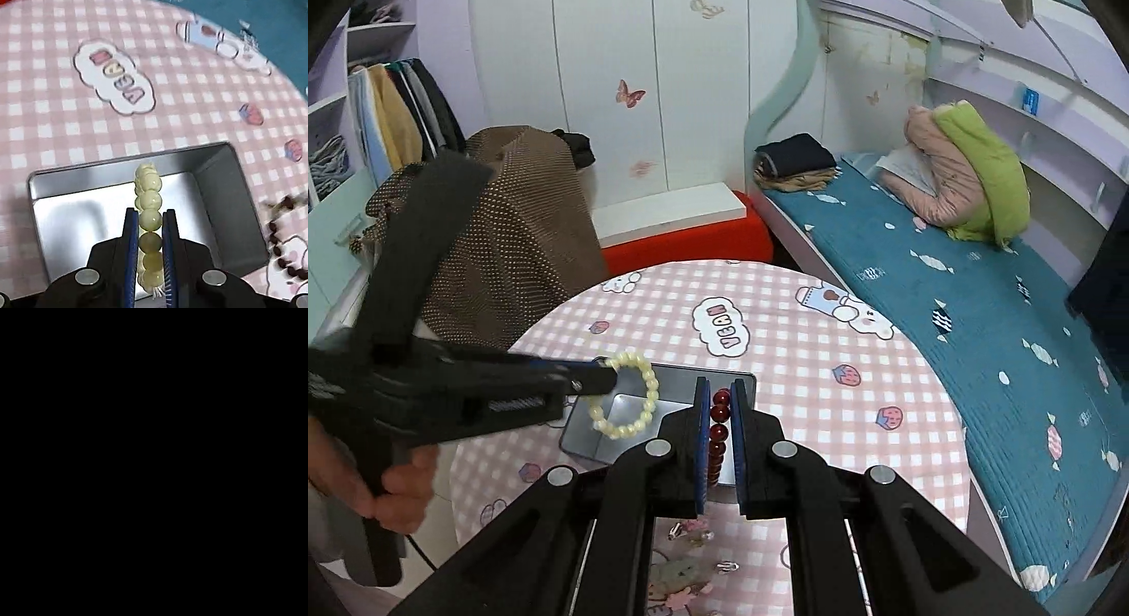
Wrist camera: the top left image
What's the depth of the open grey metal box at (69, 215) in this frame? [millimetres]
223 millimetres

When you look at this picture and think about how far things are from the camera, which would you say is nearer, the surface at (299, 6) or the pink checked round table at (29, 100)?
the pink checked round table at (29, 100)

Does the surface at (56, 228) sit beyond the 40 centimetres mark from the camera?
nope

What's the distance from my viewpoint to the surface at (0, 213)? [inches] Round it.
8 inches

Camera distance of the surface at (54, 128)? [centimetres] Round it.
25 centimetres

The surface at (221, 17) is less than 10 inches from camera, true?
nope

